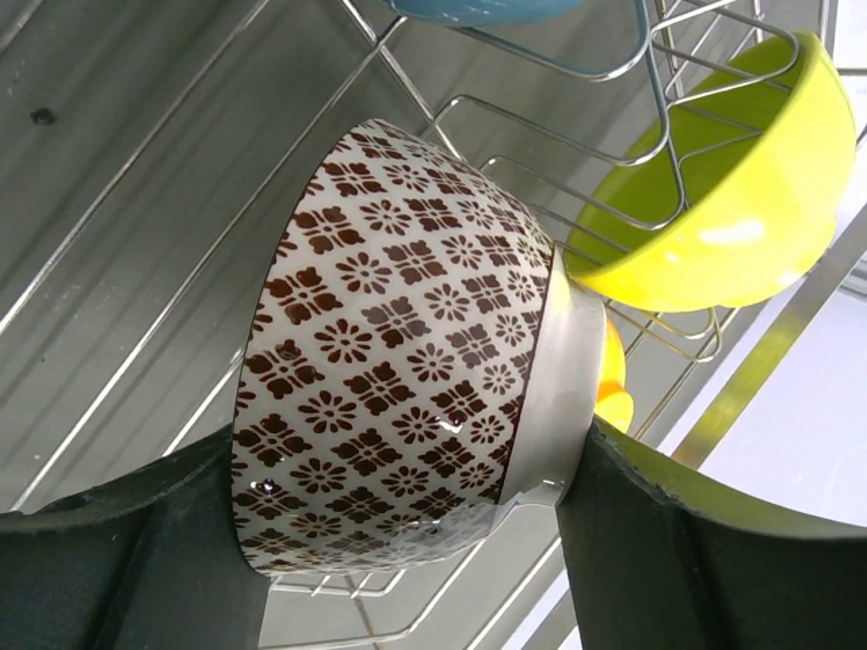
Is the rack at column 657, row 27 down or up from the lattice-patterned bowl at column 420, row 378, going by the image?
Answer: Up.
right or left: to end up in the horizontal centre of the frame, which way does the rack at column 657, row 27 move?
Answer: Left.
Up or down in the image: which way must the yellow-green bowl at column 763, row 192 move to reach the lattice-patterned bowl at column 420, row 378?
Answer: Down.
